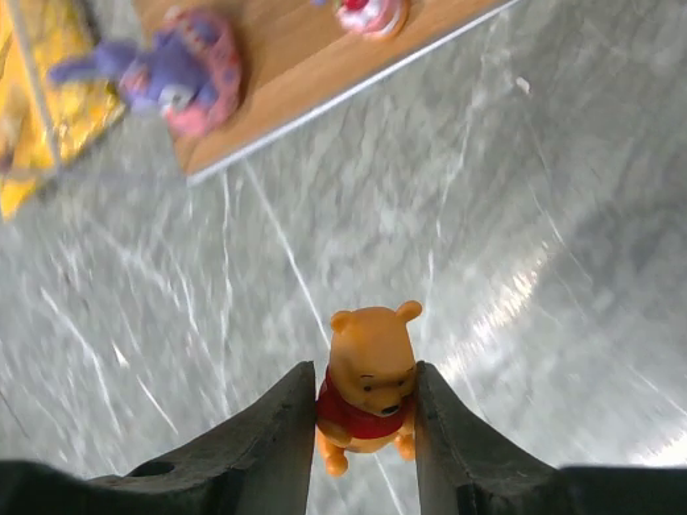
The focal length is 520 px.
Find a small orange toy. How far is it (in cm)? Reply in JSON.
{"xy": [365, 398], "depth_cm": 13.3}
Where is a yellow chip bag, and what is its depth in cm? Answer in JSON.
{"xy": [37, 125], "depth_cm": 37.0}
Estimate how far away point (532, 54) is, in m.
0.21
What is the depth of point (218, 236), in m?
0.33
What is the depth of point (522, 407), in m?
0.24
